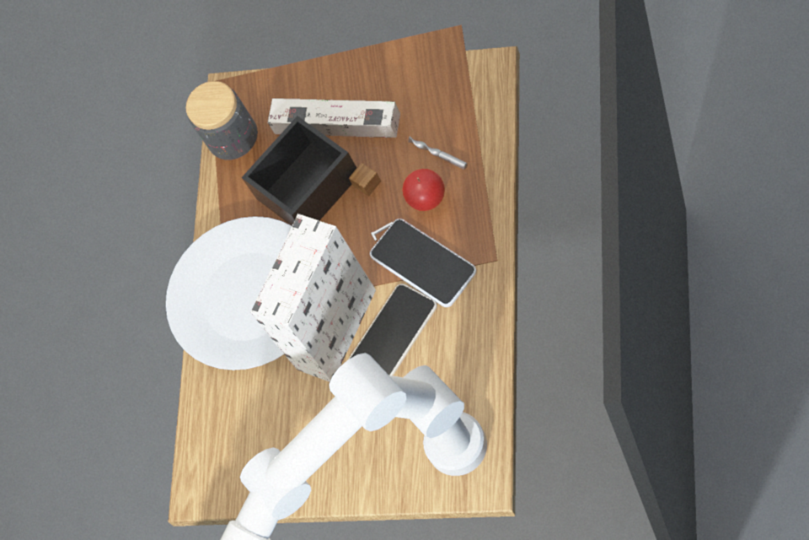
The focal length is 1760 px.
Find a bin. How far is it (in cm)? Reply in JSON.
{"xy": [301, 173], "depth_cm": 273.0}
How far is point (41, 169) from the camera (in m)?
3.649
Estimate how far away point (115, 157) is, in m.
3.619
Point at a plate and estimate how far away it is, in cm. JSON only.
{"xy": [225, 293], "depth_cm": 267.6}
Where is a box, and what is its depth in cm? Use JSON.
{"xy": [313, 298], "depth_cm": 242.7}
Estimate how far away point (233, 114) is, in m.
2.681
